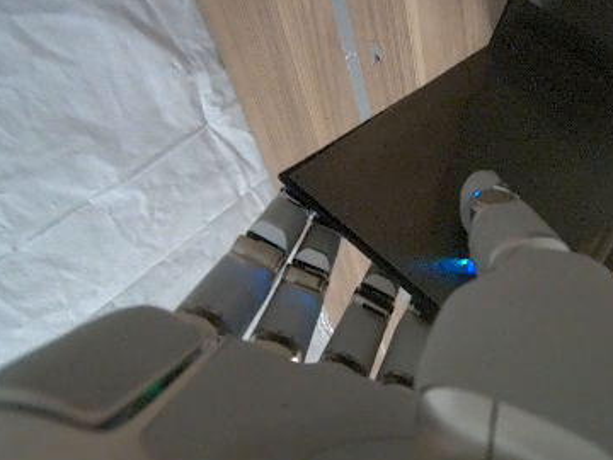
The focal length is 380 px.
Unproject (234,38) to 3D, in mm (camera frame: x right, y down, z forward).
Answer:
(-77, -205, 498)

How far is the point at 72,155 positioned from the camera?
49.2 cm

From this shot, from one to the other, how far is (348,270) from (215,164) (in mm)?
239

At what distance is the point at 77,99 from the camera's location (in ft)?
1.58

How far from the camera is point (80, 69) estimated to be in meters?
0.47

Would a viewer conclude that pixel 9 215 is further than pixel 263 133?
No

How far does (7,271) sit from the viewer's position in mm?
489

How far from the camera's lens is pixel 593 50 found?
185 millimetres

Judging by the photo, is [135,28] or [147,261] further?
[147,261]

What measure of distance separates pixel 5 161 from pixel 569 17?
1.680 feet

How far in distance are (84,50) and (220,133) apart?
0.532 feet

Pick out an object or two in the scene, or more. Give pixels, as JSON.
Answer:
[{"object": "dark cover", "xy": [571, 91]}]

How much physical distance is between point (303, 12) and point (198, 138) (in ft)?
0.81

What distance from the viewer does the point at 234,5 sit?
463 millimetres

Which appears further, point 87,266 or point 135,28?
point 87,266

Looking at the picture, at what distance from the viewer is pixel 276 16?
413 millimetres

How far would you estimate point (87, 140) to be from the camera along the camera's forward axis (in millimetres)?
496

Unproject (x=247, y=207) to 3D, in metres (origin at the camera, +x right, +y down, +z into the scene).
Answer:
(-0.085, -0.031, 0.642)
